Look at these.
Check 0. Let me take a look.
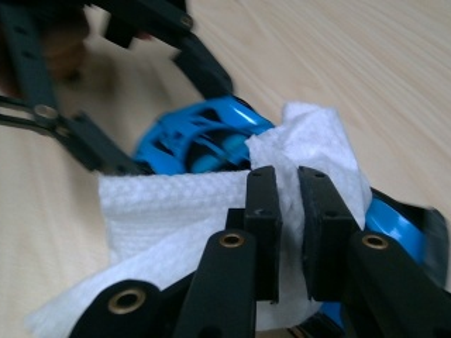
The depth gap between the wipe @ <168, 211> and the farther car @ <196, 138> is 0.043 metres.
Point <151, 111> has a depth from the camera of 0.199 metres.
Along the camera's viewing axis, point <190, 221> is 0.111 metres out.
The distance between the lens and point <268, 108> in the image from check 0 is 0.195 metres.
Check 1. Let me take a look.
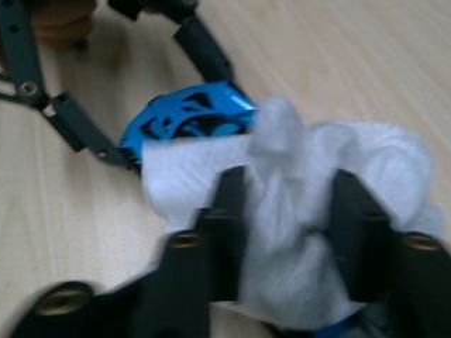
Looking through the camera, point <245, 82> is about 0.192 metres away.
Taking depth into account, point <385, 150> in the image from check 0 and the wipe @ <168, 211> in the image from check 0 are 0.131 metres apart.
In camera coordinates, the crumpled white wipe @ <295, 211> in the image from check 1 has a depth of 0.088 metres.
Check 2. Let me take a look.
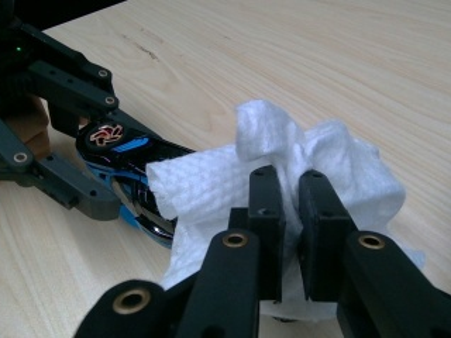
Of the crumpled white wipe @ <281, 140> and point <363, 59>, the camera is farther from point <363, 59>.
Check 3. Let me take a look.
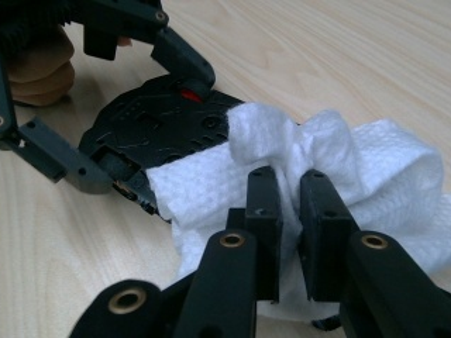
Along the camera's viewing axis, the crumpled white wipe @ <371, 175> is 0.102 metres out.
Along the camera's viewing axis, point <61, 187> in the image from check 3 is 0.184 metres out.
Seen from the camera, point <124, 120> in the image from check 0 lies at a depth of 0.196 metres.
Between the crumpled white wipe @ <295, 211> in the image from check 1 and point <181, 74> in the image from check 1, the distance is 0.142 metres.
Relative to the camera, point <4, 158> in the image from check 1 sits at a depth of 0.177 metres.
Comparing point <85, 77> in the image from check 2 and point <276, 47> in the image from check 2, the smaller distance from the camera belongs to point <85, 77> in the image from check 2.
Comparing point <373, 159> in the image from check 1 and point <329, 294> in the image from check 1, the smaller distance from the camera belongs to point <329, 294> in the image from check 1.
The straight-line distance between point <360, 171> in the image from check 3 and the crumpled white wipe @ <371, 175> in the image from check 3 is 0.004 metres.
